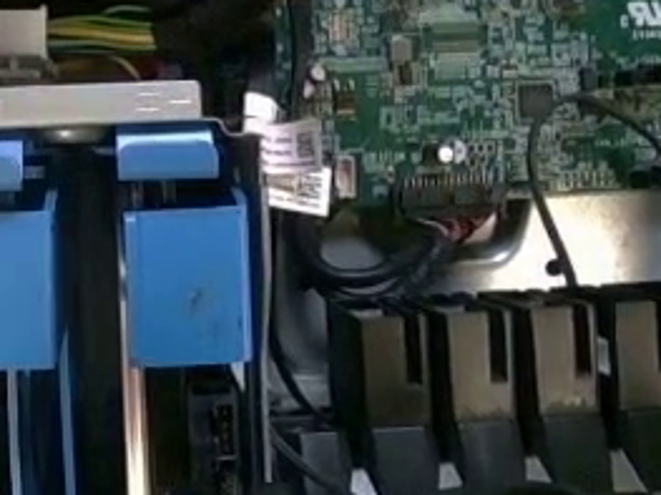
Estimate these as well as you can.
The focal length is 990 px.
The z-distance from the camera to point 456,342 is 9.5 in.
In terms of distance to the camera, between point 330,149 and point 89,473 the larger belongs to point 330,149.
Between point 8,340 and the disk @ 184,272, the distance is 1.2 in.
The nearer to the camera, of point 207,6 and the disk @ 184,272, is the disk @ 184,272.
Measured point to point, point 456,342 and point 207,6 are 3.8 in apart.
